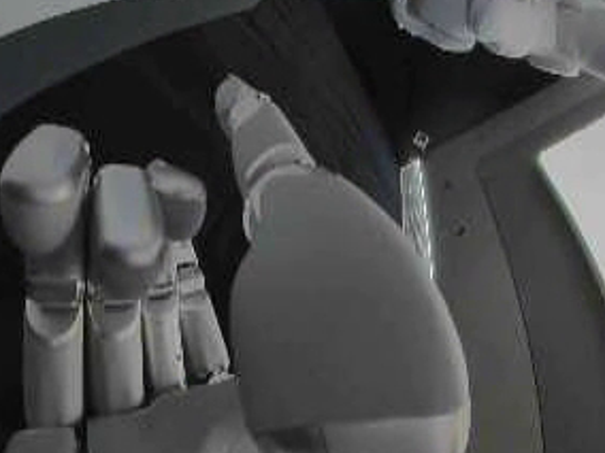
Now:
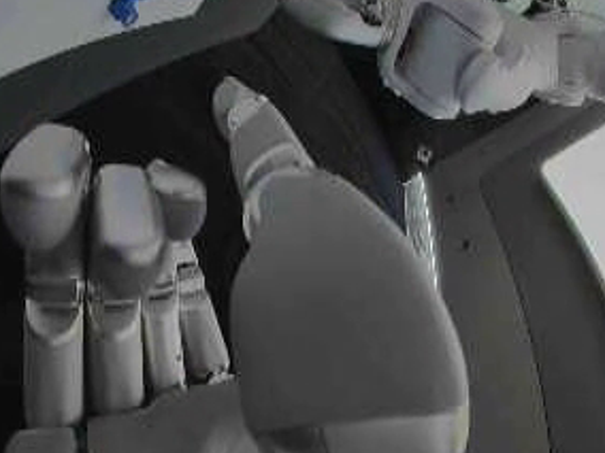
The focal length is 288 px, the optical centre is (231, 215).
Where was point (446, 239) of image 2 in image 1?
[442, 223]
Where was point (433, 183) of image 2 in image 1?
[430, 169]
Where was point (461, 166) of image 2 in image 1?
[458, 152]
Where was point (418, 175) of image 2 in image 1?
[416, 161]
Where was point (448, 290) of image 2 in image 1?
[444, 277]
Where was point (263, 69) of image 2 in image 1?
[261, 51]
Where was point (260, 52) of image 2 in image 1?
[258, 32]
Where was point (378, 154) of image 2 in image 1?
[375, 137]
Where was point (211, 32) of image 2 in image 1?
[207, 4]
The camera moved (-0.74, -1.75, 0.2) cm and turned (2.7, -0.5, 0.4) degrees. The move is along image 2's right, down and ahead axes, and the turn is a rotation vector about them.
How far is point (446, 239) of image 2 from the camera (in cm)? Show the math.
Match in image 1: (442, 223)
Lens distortion: too large to triangulate
Estimated depth ≈ 180.7 cm
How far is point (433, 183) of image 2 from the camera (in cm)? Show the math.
Match in image 1: (430, 169)
Lens distortion: too large to triangulate
Estimated depth ≈ 219.6 cm
